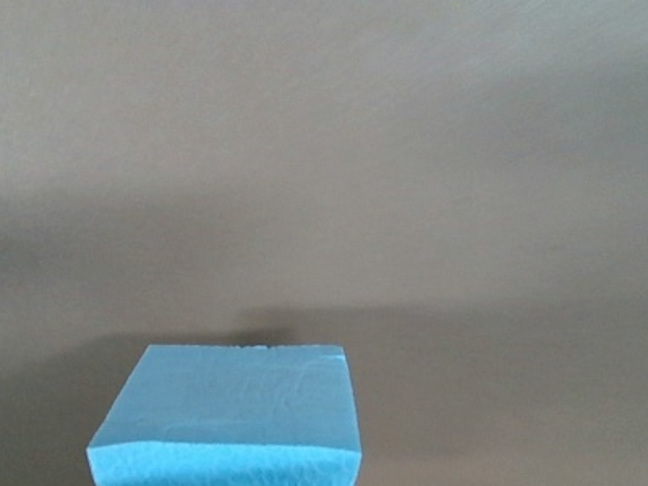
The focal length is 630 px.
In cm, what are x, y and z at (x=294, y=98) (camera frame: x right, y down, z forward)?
(-1.1, -4.9, 21.8)

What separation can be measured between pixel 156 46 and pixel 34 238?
0.081m

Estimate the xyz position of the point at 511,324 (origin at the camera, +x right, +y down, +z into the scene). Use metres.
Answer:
(0.070, 0.031, 0.241)

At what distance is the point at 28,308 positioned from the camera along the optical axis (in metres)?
0.225

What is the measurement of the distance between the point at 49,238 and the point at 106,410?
0.070 meters

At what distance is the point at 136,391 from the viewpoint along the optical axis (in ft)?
0.502

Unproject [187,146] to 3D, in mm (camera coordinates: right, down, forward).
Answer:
(-48, -33, 218)

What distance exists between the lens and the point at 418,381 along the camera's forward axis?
0.242 meters

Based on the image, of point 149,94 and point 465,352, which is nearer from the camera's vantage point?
point 149,94

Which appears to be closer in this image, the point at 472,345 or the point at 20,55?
the point at 20,55

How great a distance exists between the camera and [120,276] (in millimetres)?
225

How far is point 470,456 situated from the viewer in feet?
0.823

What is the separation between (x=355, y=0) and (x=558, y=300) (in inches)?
5.11

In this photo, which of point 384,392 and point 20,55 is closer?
point 20,55

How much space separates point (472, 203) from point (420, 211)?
1.9 cm

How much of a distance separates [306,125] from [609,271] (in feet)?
0.407

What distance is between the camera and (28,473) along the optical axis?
0.235 meters

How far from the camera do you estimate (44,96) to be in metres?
0.211

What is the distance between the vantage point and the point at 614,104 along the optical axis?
0.227 metres

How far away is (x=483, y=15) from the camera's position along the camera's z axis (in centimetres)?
21.8

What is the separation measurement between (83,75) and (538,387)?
0.667ft
